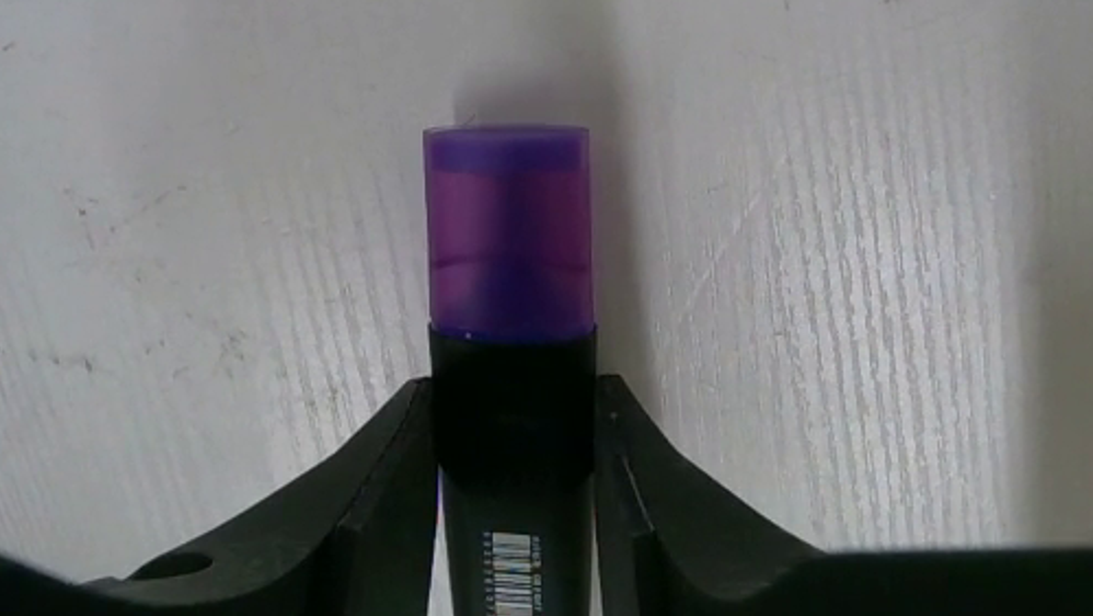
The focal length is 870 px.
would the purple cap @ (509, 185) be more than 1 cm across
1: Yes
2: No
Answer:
1
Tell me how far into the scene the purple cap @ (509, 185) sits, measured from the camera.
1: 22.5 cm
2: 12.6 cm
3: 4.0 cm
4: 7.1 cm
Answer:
2
